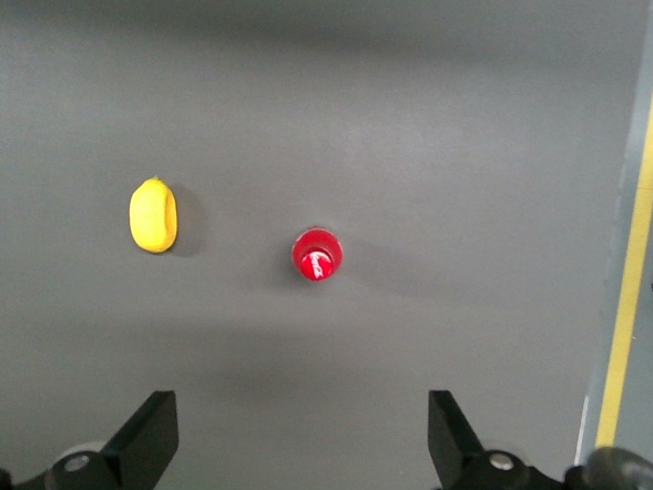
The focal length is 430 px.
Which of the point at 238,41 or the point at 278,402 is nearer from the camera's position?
the point at 238,41

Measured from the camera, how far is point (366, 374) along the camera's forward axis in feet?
1.82

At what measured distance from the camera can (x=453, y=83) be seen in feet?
1.72

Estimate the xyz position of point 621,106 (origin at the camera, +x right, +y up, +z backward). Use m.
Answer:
(0.368, 0.172, -0.533)

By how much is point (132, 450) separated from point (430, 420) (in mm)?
87

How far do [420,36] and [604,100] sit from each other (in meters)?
0.24

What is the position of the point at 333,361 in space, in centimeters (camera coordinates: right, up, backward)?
(0.8, -15.1, -55.0)

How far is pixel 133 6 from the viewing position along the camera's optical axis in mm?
502

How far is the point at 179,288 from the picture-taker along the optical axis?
0.54 m

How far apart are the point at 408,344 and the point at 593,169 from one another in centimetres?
32.3

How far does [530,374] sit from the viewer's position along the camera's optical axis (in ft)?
1.84

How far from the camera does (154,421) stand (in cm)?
12.2

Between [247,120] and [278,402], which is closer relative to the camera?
[247,120]

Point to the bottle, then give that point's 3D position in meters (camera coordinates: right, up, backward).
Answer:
(317,255), at (-0.007, -0.009, -0.358)

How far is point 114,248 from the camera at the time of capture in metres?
0.53

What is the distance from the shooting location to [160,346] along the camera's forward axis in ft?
1.77

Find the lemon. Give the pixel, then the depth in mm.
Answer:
(152, 215), 483 mm
